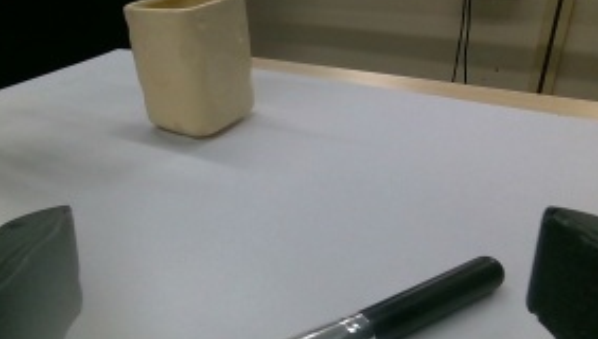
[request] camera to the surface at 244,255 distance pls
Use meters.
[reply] 0.257 meters
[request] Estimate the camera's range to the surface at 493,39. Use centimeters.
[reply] 140.1 centimeters
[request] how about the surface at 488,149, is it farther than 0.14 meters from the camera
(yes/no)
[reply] Yes
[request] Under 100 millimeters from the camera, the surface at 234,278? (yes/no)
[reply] No
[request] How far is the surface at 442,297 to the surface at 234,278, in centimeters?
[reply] 10.3 centimeters
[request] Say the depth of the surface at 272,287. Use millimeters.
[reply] 235 millimeters
